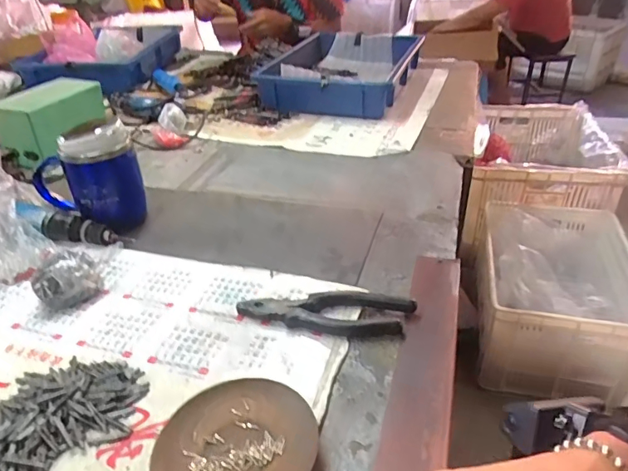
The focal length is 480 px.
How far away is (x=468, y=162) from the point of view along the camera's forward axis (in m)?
0.789

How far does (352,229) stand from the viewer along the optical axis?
604 millimetres

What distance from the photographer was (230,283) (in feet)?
1.730

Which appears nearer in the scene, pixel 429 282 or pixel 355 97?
pixel 429 282

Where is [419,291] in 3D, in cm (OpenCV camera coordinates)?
(10.6, 5.7, 48.7)

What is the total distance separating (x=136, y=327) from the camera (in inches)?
18.77

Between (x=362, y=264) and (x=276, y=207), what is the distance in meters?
0.190

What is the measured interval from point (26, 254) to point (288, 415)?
399 mm

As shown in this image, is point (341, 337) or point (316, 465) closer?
point (316, 465)

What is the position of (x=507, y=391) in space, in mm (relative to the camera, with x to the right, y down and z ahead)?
(453, 365, 1129)

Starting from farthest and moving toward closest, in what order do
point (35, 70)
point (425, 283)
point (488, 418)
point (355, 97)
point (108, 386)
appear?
point (35, 70), point (488, 418), point (355, 97), point (425, 283), point (108, 386)

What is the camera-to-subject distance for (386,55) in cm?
129.8

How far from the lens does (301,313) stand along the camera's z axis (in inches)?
18.16

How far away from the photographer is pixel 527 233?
1.242 m

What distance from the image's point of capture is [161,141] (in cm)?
86.9

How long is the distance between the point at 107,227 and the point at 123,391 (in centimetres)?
26.9

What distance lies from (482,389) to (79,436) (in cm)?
98.4

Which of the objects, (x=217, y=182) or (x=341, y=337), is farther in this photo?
(x=217, y=182)

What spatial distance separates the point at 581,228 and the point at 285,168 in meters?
0.977

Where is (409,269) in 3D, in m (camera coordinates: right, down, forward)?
(0.103, 0.037, 0.524)

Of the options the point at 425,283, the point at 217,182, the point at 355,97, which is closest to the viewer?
the point at 425,283

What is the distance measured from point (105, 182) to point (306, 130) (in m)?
0.441

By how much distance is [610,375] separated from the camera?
3.471 feet
